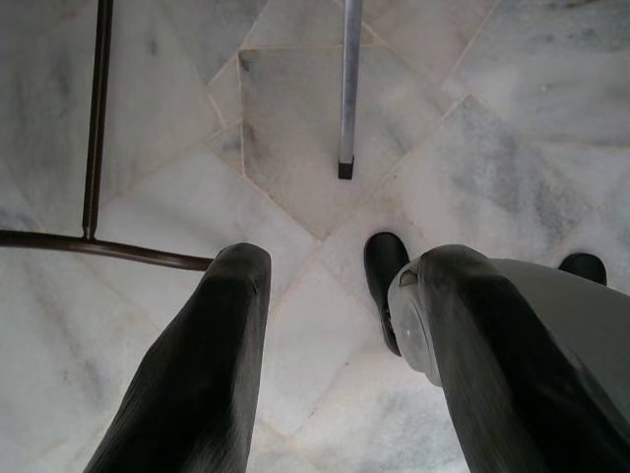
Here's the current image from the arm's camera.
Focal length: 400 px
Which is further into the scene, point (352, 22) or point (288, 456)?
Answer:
Point (288, 456)
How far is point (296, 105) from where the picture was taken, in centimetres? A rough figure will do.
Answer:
64 cm
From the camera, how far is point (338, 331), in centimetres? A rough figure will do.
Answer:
63 cm
